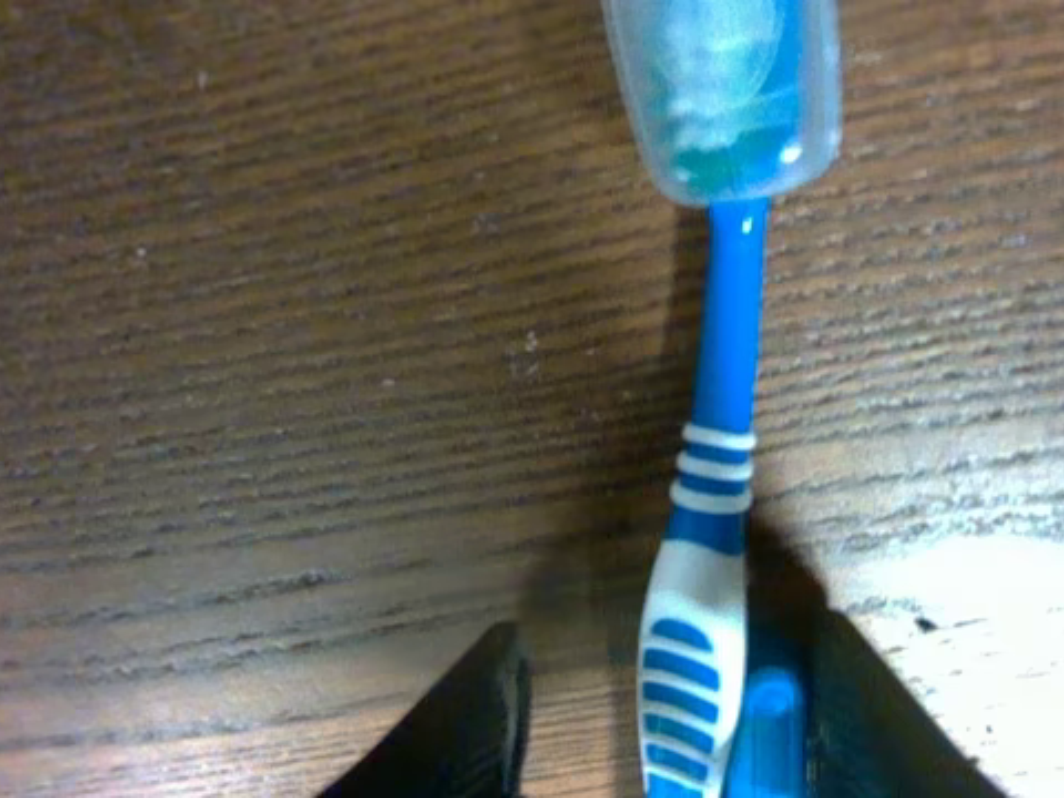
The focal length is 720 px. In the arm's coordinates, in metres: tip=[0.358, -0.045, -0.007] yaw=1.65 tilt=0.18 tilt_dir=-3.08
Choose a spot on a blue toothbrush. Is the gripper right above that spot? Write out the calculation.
Blue toothbrush: pixel (714, 444)
Going straight down, the gripper lands at: (635, 660)
Offset right in the picture ≈ 0.009 m
Offset up in the picture ≈ 0.031 m
Picture right, in the arm's axes = (cos(yaw), sin(yaw)) = (cos(1.65), sin(1.65)) = (-0.079, 0.997)
Picture up, in the arm's axes = (-sin(yaw), cos(yaw)) = (-0.997, -0.079)
Move = offset right · picture right + offset up · picture up = 0.009 · (-0.079, 0.997) + 0.031 · (-0.997, -0.079) = (-0.032, 0.007) m
Target = tip + move = (0.358, -0.045) + (-0.032, 0.007) = (0.326, -0.038) m
Distance to move = √((-0.032)² + 0.007²) = 0.033 m
Lined up (within 0.02 m)? 0.033 ≥ 0.02, so no
